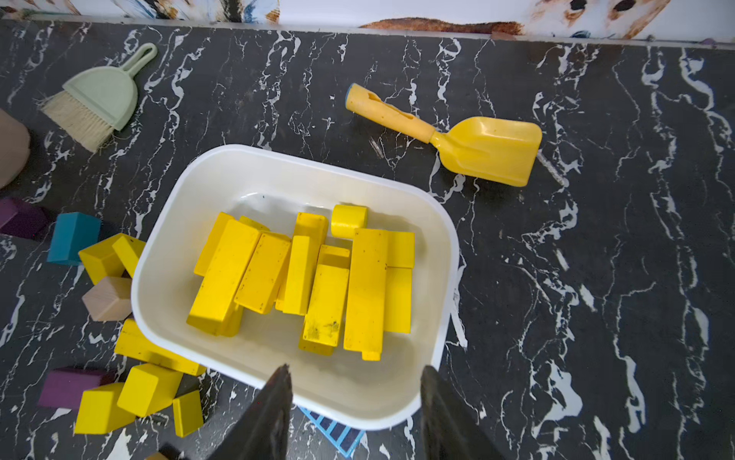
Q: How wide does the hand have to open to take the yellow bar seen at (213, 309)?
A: About 29 mm, judging by the image.
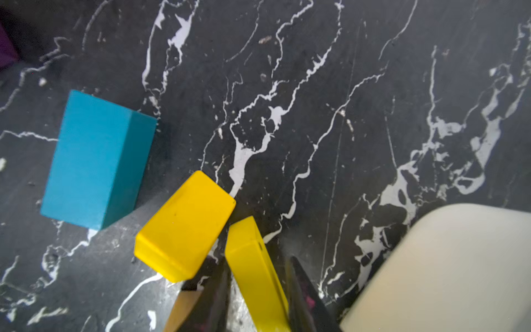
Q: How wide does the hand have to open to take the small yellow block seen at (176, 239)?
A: About 29 mm, judging by the image.
